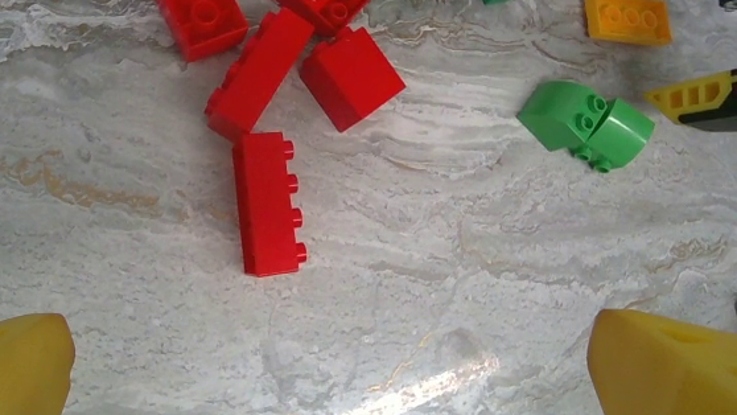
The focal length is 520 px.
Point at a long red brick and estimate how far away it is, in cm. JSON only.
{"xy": [268, 202], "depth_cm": 23.1}
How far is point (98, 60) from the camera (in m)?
0.25
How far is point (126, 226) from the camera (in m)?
0.24
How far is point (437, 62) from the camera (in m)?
0.31
